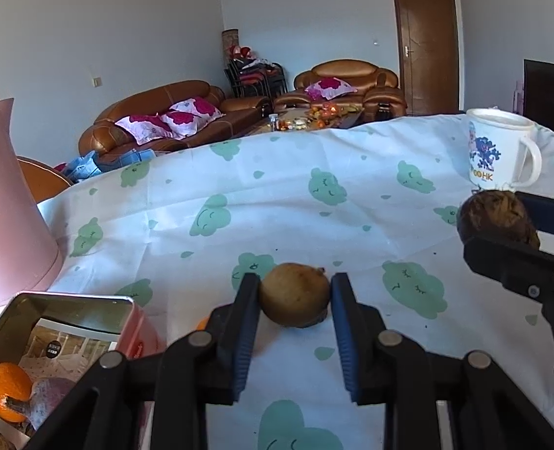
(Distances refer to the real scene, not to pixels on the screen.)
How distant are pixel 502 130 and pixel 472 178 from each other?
9.1 cm

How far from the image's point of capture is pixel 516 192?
0.12 m

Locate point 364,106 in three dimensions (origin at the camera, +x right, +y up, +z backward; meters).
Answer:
(0.930, 1.262, -2.918)

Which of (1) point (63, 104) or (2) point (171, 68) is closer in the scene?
(1) point (63, 104)

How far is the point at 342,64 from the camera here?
3.35 metres

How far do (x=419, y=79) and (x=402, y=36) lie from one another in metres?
0.66

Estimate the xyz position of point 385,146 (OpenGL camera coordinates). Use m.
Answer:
(0.150, 0.107, -0.385)

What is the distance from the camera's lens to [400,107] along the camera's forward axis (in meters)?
2.90

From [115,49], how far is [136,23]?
0.46 meters

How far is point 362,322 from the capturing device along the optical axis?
8.6cm

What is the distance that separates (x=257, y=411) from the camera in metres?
0.15

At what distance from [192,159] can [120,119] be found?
7.882 ft

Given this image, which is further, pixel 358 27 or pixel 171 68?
pixel 358 27

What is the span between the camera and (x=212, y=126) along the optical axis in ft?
8.58

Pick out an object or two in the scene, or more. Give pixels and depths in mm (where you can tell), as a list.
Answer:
- small round tan-brown fruit (296, 295): 105 mm
- orange (8, 391)
- cloud-print table (353, 214): 310 mm

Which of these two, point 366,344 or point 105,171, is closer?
point 366,344

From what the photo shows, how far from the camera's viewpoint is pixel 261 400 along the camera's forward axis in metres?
0.15

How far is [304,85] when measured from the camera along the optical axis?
360.6cm
